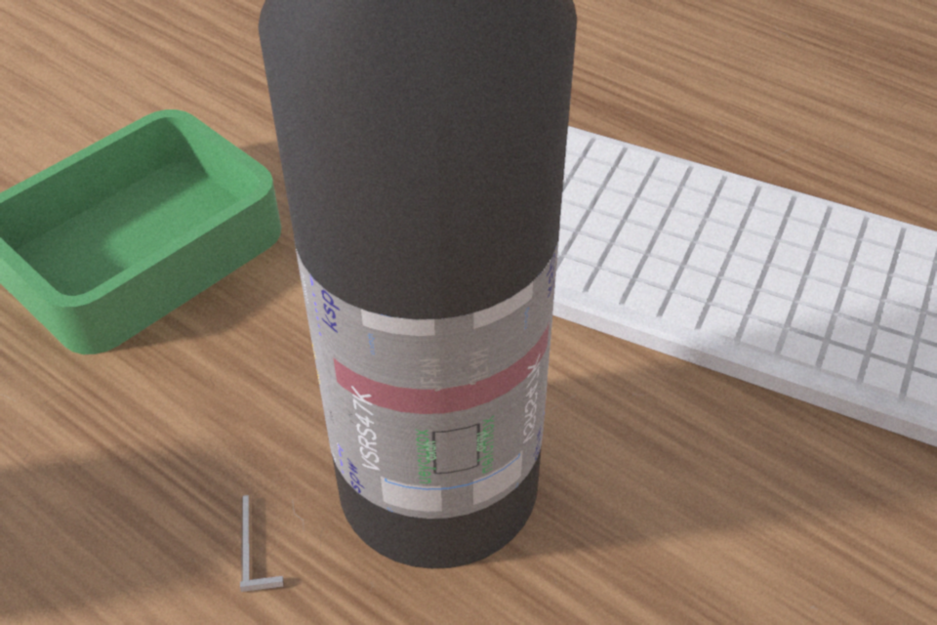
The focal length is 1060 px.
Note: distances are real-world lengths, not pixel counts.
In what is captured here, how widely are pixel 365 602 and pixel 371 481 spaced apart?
0.060 m

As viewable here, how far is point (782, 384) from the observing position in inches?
19.31

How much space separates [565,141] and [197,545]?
24.5 centimetres

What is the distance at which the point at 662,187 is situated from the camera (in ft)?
1.865

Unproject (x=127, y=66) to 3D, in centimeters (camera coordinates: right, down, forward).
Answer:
(-21.7, -15.6, 67.3)

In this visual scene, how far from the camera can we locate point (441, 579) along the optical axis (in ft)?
1.423

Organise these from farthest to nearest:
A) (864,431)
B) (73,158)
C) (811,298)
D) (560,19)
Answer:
(73,158) → (811,298) → (864,431) → (560,19)

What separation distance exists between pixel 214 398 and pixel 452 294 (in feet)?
0.719

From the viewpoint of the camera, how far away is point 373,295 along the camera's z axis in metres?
0.317

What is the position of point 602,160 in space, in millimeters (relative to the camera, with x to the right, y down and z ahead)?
(74, -84, 584)

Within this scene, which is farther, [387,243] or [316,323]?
[316,323]

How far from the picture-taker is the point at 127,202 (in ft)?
1.912

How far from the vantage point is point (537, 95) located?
0.907 feet

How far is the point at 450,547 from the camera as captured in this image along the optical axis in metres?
0.424

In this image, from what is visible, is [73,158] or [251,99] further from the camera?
[251,99]

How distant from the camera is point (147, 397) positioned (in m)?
0.497

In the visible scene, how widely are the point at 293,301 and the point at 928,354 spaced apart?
1.006 feet
